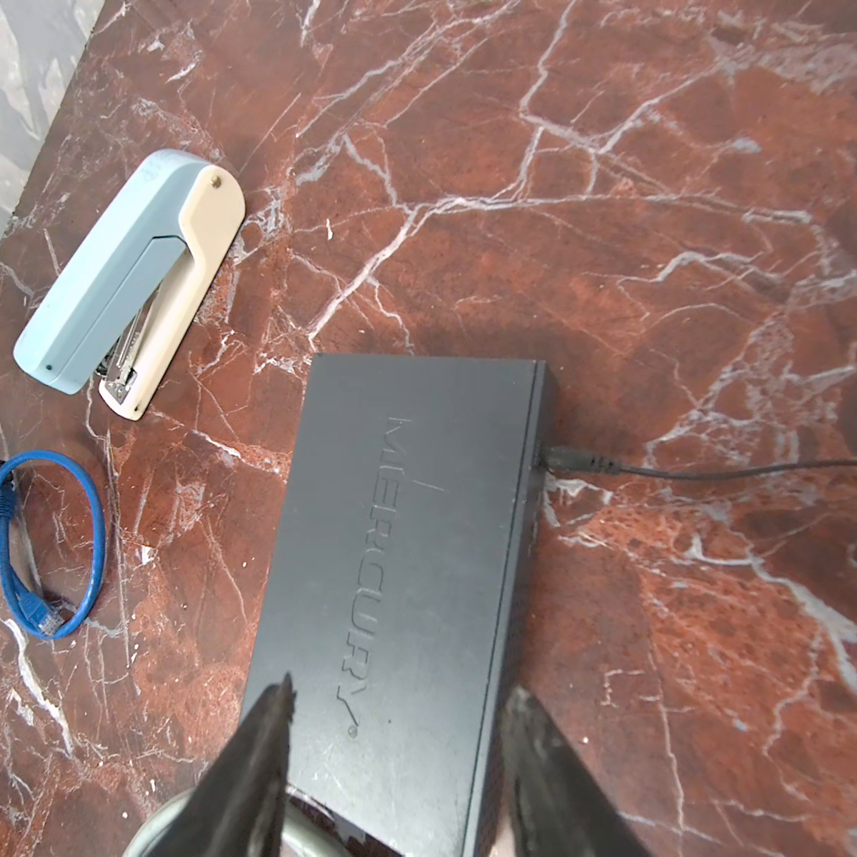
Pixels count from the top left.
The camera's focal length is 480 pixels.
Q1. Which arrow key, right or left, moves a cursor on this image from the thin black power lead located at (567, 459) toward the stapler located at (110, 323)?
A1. Left

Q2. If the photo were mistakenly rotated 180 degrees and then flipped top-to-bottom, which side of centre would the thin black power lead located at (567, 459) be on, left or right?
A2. Left

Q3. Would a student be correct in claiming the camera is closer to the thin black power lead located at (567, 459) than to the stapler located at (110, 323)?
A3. Yes

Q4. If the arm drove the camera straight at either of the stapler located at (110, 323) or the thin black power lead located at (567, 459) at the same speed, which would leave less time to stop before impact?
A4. The thin black power lead

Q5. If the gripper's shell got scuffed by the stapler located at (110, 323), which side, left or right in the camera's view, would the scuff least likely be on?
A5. Right

